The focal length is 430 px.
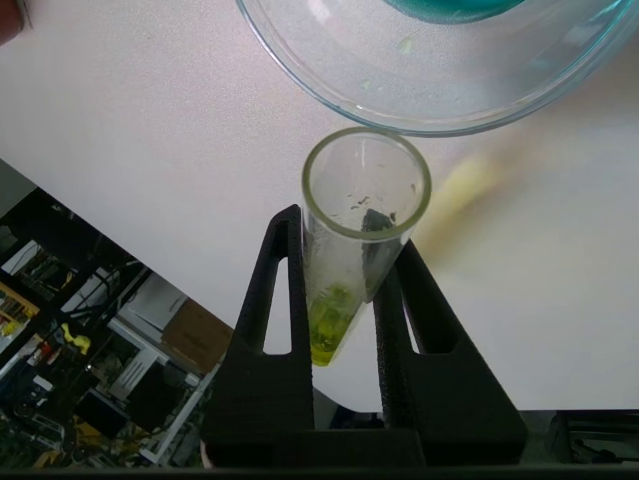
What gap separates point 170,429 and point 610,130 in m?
2.90

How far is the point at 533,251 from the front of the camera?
0.18 meters

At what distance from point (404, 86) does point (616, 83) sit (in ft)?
0.19

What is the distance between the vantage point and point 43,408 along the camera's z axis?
215.5 centimetres

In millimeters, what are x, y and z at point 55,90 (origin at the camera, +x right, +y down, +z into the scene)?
(-176, -99, 275)

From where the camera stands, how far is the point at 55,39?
0.23m

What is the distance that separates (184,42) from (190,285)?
292mm

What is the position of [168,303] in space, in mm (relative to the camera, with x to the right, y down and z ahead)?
(-939, 391, 2626)

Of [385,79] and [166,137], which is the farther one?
[166,137]

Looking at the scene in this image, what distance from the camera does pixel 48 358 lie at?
1822mm

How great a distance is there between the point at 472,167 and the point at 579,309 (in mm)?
84

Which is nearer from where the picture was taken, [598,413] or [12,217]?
[598,413]

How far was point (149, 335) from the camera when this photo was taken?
254.6 centimetres

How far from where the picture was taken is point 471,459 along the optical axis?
0.07 m

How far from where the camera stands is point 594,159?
13.8cm

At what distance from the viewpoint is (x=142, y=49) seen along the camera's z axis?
20.4 centimetres

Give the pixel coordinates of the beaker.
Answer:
[444,107]

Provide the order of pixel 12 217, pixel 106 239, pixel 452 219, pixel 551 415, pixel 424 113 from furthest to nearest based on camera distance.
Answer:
1. pixel 12 217
2. pixel 106 239
3. pixel 551 415
4. pixel 452 219
5. pixel 424 113
